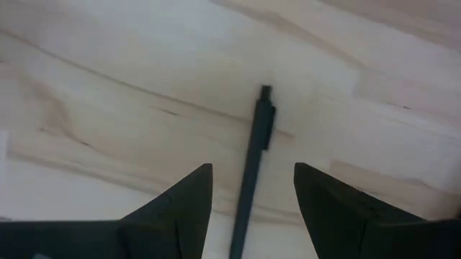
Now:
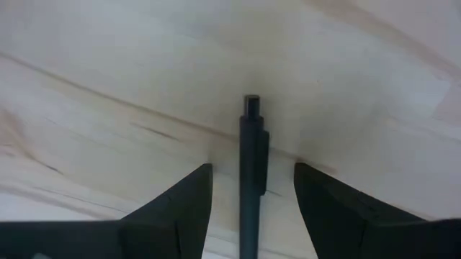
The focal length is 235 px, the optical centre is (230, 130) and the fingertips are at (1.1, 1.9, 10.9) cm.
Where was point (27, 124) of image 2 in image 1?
[70, 109]
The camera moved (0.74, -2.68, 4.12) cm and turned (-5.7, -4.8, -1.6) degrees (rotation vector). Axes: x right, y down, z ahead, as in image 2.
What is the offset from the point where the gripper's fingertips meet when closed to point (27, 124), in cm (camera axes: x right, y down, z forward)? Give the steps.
Match in image 1: (70, 109)
Lens distortion: small
Corrected for the turn = (70, 109) rotated by (5.7, 4.8, 1.6) degrees = (96, 83)
Shift in x = 96 − 27 = 69 px
Pixels from centre = 96 − 230 = -134 px
Depth = (focal length × move right − pixels from centre × move ahead) ÷ shift = (235 × 0.74 − (-134) × 4.12) ÷ 69 = (173.9 − (-552.08)) ÷ 69 = 725.98 ÷ 69 = 10.5 cm
Right of the camera = (x − centre x) × depth ÷ focal length = (27 − 230) × 10.5 ÷ 235 = -9.1 cm
Down from the camera = (y − centre y) × depth ÷ focal length = (124 − 130) × 10.5 ÷ 235 = -0.3 cm
Offset = (right, down, depth) − fingertips = (-9.1, -0.3, 10.5) − (1.1, 1.9, 10.9) = (-10.2, -2.2, -0.4) cm
Between the fingers? no
